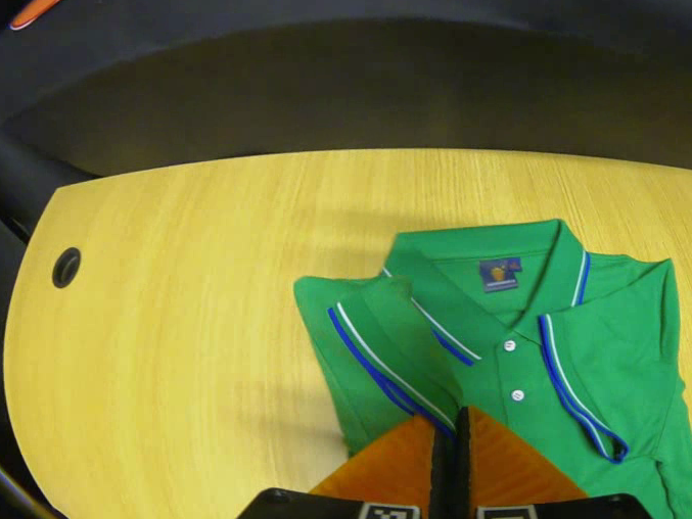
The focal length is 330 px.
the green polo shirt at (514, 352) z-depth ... 18.7 centimeters
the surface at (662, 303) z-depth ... 17.3 centimeters
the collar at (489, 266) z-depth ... 22.6 centimeters
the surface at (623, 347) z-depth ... 16.8 centimeters
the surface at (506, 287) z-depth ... 21.6 centimeters
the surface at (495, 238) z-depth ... 23.1 centimeters
